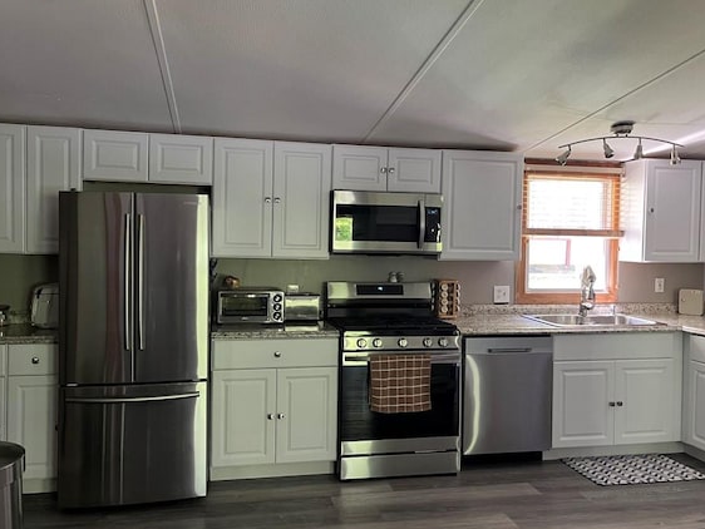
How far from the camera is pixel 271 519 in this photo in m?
2.79

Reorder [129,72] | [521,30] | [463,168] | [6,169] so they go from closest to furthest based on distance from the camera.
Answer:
[521,30] < [129,72] < [6,169] < [463,168]

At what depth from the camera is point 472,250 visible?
370 cm

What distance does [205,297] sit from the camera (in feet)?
9.64

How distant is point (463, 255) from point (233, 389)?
176 centimetres

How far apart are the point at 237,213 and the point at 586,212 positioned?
2.73 metres

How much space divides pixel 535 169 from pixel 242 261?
7.67 ft

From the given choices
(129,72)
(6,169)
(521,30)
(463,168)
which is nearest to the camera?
(521,30)

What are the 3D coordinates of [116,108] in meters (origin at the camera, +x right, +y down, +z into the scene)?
(-1.28, -0.85, 2.85)

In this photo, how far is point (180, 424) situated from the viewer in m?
2.93

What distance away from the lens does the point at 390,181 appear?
358cm

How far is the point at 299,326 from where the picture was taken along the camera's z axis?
11.2 ft

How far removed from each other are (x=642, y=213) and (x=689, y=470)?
1772 millimetres

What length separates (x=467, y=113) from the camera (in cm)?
293

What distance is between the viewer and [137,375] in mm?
2851

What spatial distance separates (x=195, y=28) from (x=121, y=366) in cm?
180

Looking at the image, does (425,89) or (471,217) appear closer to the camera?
(425,89)

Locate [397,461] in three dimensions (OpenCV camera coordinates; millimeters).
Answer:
(272, 1208, 3294)

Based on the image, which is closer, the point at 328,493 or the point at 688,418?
the point at 328,493

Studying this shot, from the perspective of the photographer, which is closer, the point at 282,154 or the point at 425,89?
the point at 425,89

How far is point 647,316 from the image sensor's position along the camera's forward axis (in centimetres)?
416

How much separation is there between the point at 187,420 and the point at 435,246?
6.19 ft

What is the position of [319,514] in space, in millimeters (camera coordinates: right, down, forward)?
(-177, 1327, 2858)
